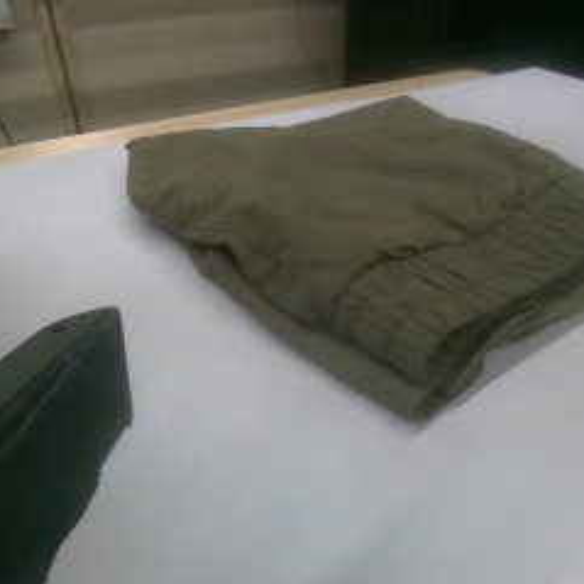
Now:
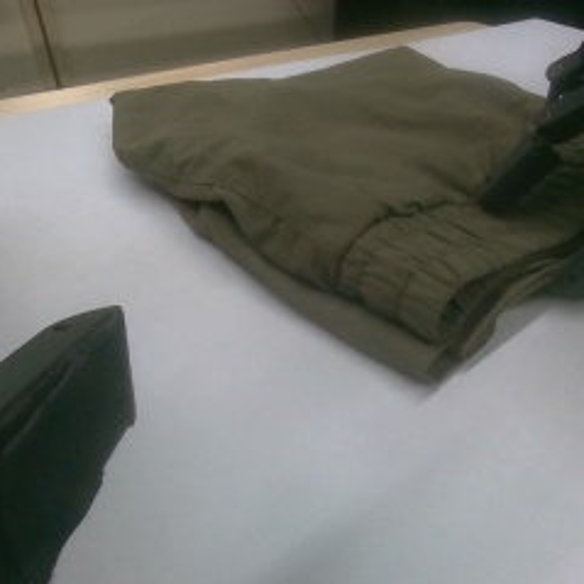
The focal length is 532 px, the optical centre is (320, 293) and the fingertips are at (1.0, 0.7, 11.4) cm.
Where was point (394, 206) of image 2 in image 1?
[388, 251]
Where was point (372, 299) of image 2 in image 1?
[365, 341]
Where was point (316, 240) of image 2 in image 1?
[312, 285]
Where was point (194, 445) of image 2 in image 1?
[191, 475]
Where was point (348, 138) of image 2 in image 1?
[347, 185]
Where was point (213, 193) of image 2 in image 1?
[218, 237]
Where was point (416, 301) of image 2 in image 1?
[404, 348]
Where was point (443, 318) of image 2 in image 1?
[431, 360]
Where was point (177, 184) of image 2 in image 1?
[185, 227]
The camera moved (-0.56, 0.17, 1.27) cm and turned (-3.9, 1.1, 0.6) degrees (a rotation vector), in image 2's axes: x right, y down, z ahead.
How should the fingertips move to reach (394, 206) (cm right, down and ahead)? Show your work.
Same point in image 1: (388, 251)
Lens distortion: small
Corrected for the turn = (388, 251) rotated by (3.9, -1.1, -0.6) degrees = (377, 214)
Shift in x = 377 - 394 = -17 px
Pixels from centre = 377 - 320 = 57 px
Depth = (focal length · move right - pixels from centre · move ahead) / shift = (532 · (-0.56) - 57 · 1.27) / (-17) = (-297.92 - 72.39) / (-17) = -370.31 / (-17) = 21.8 cm
Right of the camera = (x - centre x) · depth / focal length = (394 - 320) · 21.8 / 532 = 3.0 cm
Down from the camera = (y - centre y) · depth / focal length = (206 - 293) · 21.8 / 532 = -3.6 cm
Offset = (right, down, depth) - fingertips = (3.0, -3.6, 21.8) - (1.0, 0.7, 11.4) = (2.0, -4.3, 10.4) cm
Is that point where the fingertips would close? no
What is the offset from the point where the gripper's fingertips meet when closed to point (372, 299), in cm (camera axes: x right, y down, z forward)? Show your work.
Same point in image 1: (365, 341)
Lens distortion: small
Corrected for the turn = (365, 341) rotated by (3.9, -1.1, -0.6) degrees = (355, 304)
Shift in x = 355 - 372 = -17 px
Pixels from centre = 355 - 320 = 35 px
Depth = (focal length · move right - pixels from centre · move ahead) / shift = (532 · (-0.56) - 35 · 1.27) / (-17) = (-297.92 - 44.45) / (-17) = -342.37 / (-17) = 20.1 cm
Right of the camera = (x - centre x) · depth / focal length = (372 - 320) · 20.1 / 532 = 2.0 cm
Down from the camera = (y - centre y) · depth / focal length = (299 - 293) · 20.1 / 532 = 0.2 cm
Offset = (right, down, depth) - fingertips = (2.0, 0.2, 20.1) - (1.0, 0.7, 11.4) = (1.0, -0.5, 8.7) cm
Is that point where the fingertips would close? no
